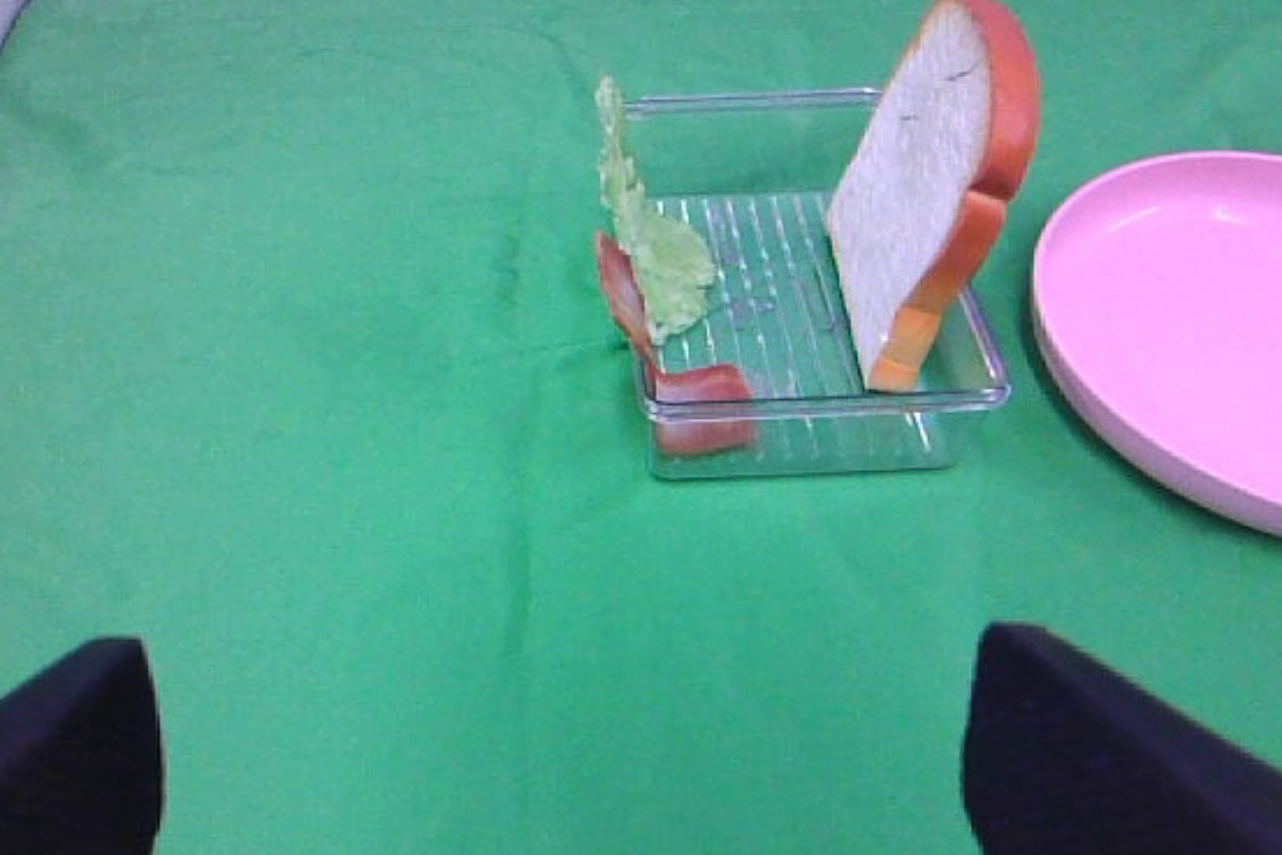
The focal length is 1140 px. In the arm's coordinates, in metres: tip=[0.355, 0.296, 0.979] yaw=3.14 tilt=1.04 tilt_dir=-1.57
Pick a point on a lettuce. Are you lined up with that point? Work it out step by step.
Lettuce: at (654, 253)
Where the gripper would land if lowered vertically: below the picture
Offset right in the picture ≈ 0.046 m
Offset up in the picture ≈ 0.324 m
Picture right, in the arm's axes = (cos(yaw), sin(yaw)) = (cos(3.14), sin(3.14)) = (-1.000, 0.002)
Picture up, in the arm's axes = (-sin(yaw), cos(yaw)) = (-0.002, -1.000)
Move = offset right * picture right + offset up * picture up = 0.046 * (-1.000, 0.002) + 0.324 * (-0.002, -1.000) = (-0.047, -0.324) m
Target = tip + move = (0.355, 0.296) + (-0.047, -0.324) = (0.308, -0.028) m
Distance to move = sqrt((-0.047)^2 + (-0.324)^2) = 0.327 m
Lined up (within 0.02 m)? 0.327 >= 0.02, so no
